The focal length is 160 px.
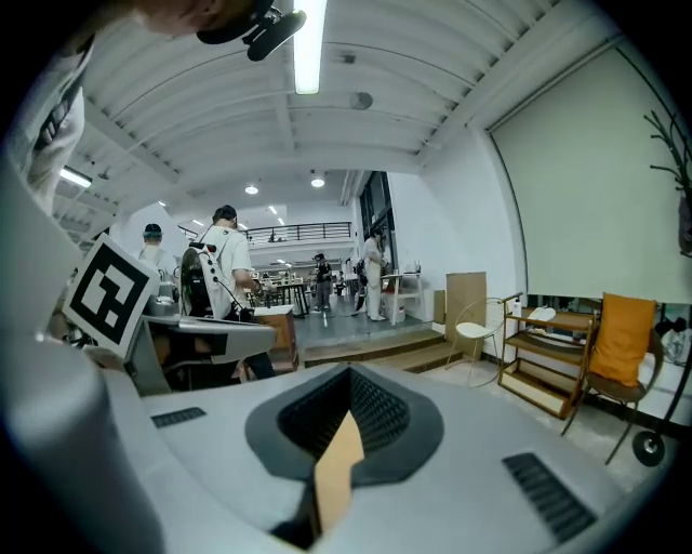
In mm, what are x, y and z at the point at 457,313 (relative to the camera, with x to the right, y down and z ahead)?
(1350, 377, 1800)

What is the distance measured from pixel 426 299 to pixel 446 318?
1.408ft

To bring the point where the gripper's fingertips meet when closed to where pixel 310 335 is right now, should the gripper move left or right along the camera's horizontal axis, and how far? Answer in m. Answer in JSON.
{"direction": "left", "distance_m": 0.527}

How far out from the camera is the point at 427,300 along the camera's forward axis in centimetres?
234.3

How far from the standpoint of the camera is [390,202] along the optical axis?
4016 mm

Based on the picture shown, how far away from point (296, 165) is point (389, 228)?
3.020 metres

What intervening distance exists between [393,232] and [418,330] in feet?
9.309

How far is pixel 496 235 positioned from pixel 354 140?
2083 millimetres

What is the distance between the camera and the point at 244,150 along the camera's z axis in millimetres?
1612

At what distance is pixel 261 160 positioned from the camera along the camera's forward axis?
1697mm

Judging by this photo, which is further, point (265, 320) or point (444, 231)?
point (444, 231)

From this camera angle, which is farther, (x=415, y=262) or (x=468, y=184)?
(x=415, y=262)

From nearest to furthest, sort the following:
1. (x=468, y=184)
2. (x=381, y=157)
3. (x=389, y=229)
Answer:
(x=468, y=184) < (x=381, y=157) < (x=389, y=229)

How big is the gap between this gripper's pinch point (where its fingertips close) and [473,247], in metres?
2.065

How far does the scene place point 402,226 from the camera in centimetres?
309.5

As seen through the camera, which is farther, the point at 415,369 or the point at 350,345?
the point at 350,345

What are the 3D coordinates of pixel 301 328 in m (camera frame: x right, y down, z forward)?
(-0.784, 0.747, 2.574)

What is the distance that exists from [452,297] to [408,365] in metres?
1.047

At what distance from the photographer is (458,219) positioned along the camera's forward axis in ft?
5.586

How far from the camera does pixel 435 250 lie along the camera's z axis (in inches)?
87.90

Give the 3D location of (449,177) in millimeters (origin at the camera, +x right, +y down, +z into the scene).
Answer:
(1291, -1353, 1707)

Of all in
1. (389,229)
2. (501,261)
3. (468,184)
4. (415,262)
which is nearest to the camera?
(501,261)

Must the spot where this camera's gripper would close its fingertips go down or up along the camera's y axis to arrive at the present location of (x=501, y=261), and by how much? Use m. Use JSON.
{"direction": "up", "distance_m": 0.261}

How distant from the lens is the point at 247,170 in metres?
1.745

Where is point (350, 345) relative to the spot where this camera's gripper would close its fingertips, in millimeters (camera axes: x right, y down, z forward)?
(30, 728, 1854)

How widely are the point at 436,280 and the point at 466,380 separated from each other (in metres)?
1.427

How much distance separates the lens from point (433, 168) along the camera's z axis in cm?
194.6
